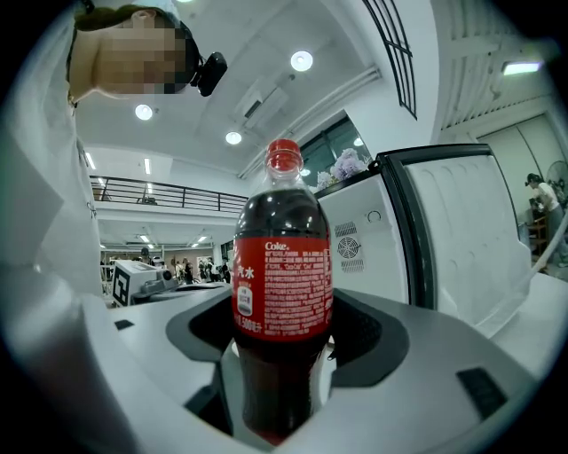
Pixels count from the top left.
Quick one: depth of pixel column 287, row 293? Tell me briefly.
Somewhere near 0.2 ft.
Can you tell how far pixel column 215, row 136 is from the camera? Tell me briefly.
Close to 10.3 ft.
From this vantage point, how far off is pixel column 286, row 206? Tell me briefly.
Around 0.3 ft.
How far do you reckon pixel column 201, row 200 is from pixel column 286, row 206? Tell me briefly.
About 15.0 ft.
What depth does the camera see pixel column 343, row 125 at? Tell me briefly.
9.9 ft, roughly.
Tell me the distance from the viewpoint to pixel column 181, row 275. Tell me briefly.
It's about 13.3 ft away.
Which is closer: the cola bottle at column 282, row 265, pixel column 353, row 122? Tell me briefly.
the cola bottle at column 282, row 265
